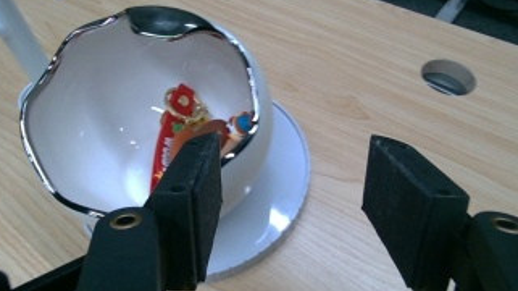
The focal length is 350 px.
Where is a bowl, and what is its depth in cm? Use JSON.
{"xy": [150, 73], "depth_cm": 24.5}
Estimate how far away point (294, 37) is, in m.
0.36
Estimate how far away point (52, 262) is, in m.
0.23
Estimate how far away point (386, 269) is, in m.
0.23
